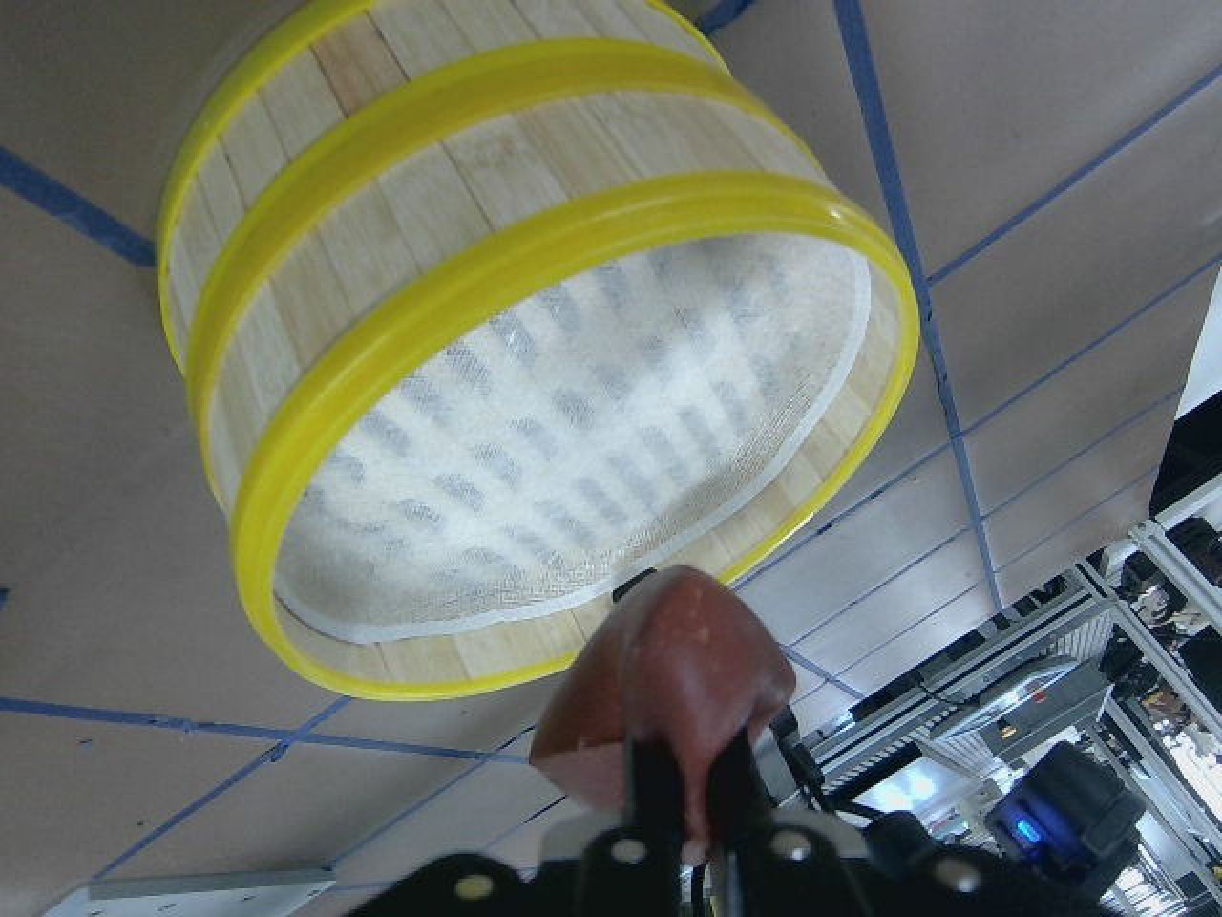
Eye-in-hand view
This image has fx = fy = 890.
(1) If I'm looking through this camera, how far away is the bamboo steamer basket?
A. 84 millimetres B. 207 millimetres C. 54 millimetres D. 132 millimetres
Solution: B
